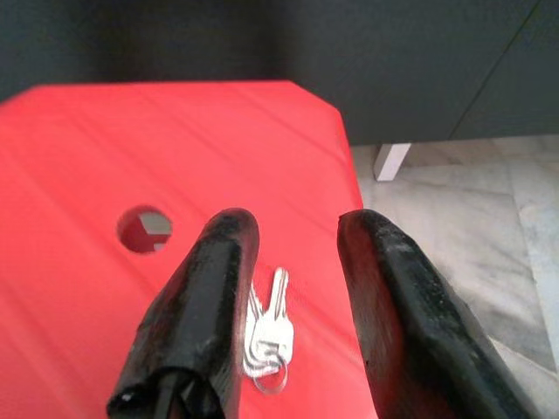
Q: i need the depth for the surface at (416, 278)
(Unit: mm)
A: 63
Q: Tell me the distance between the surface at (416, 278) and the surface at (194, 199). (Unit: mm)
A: 166
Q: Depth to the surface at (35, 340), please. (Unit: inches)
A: 6.5
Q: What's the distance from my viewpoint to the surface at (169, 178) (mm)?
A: 218
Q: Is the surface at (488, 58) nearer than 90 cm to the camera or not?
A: Yes
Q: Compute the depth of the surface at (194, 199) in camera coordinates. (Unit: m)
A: 0.210
